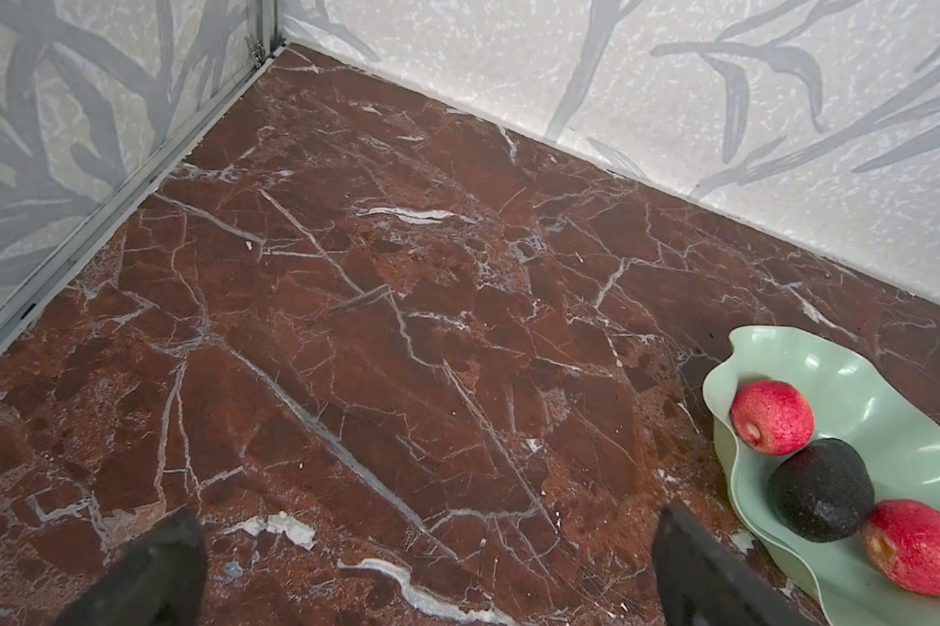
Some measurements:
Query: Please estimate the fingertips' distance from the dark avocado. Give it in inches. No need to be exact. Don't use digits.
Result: Sixteen inches
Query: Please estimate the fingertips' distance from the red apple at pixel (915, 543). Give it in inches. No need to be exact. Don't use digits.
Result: Seventeen inches
